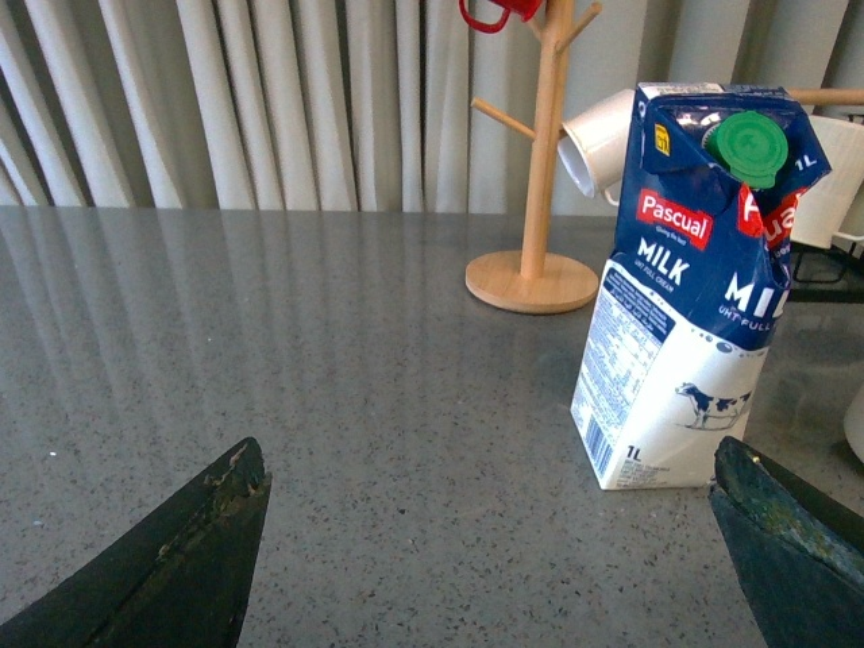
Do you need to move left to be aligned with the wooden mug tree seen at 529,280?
No
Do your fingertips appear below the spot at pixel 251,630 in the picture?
No.
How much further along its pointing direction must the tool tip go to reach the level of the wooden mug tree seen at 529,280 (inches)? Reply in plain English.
Moving straight along its axis, the tool tip reaches the level of the wooden mug tree seen at 529,280 after 15.6 inches.
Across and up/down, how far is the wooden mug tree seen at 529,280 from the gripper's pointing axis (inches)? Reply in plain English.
The alignment correction needed for the wooden mug tree seen at 529,280 in the end effector's frame is 3.4 inches right and 5.7 inches down.
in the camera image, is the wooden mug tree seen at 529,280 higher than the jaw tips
Yes.
